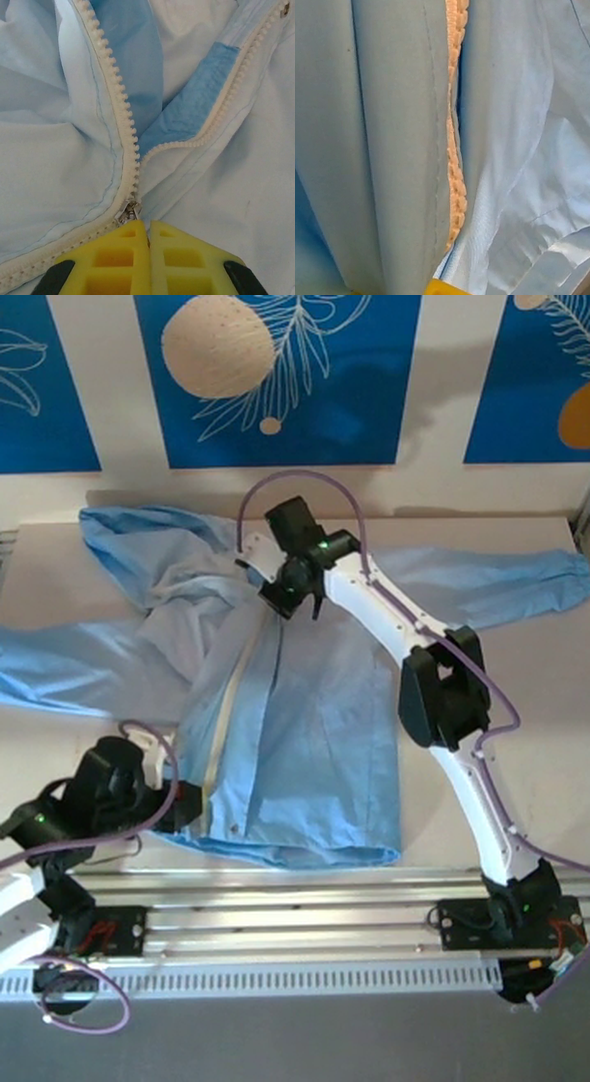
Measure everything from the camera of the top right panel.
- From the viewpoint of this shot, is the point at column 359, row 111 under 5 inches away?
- Yes.
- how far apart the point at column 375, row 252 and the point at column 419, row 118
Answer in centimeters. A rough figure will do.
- Roughly 3 centimeters.
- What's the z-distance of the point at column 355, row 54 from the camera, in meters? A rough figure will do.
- Roughly 0.07 meters.
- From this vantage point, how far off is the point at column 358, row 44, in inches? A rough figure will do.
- Roughly 3 inches.
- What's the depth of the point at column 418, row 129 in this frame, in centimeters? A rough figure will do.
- Roughly 7 centimeters.
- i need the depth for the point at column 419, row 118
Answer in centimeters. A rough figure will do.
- Roughly 7 centimeters.
